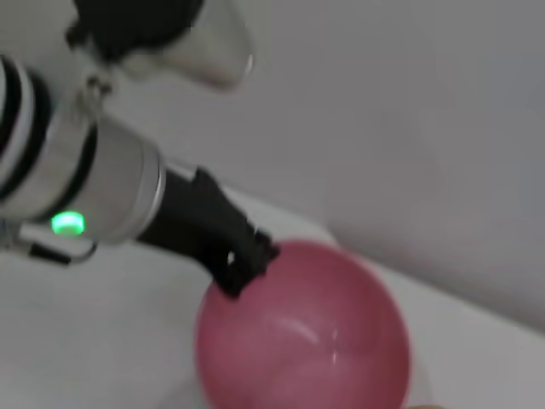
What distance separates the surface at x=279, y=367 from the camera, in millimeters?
Somewhere near 422 mm.
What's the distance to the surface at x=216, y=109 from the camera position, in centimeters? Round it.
About 58 cm from the camera.
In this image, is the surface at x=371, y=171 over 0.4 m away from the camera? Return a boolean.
True
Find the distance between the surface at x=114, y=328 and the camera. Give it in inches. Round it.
The camera is 18 in from the surface at x=114, y=328.
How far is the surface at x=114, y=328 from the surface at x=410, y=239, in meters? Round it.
roughly 0.30 m
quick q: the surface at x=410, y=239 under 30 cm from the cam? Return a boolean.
False
